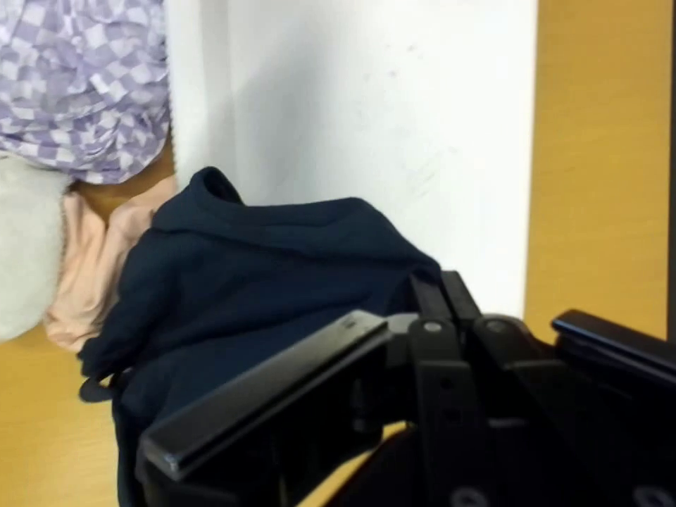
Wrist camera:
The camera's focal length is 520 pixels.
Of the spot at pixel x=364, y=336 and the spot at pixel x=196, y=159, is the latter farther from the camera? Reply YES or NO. YES
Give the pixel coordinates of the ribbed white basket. x=351, y=106
